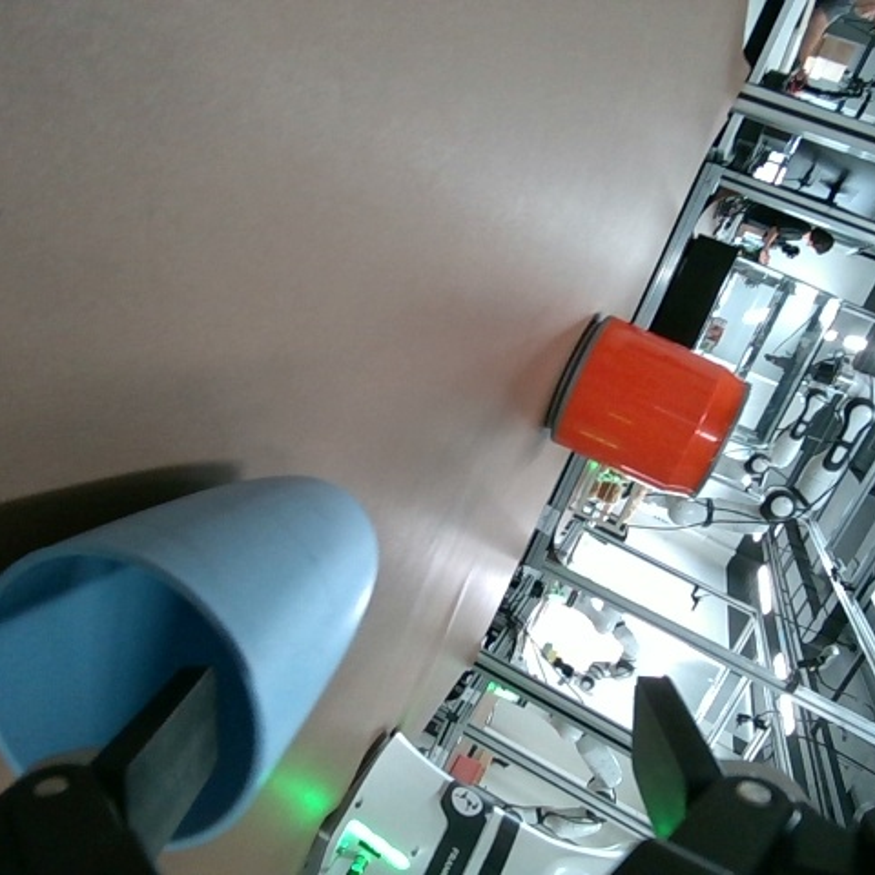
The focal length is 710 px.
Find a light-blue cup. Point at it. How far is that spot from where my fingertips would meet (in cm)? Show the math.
Where the fingertips would meet: at (426, 712), depth ≈ 16.4 cm
Light-blue cup: at (239, 578), depth ≈ 16.7 cm
Forward = object depth - fingertip depth = 16.7 - 16.4 = 0.3 cm
Right of the fingertips ≈ -4.4 cm
Down from the fingertips ≈ -3.1 cm
Straight-line distance = √(forward² + right² + down²) = √(0.3² + (-4.4)² + (-3.1)²) = 5.4 cm
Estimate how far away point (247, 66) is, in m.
0.169
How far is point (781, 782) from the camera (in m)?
0.110
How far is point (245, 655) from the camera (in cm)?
15.6
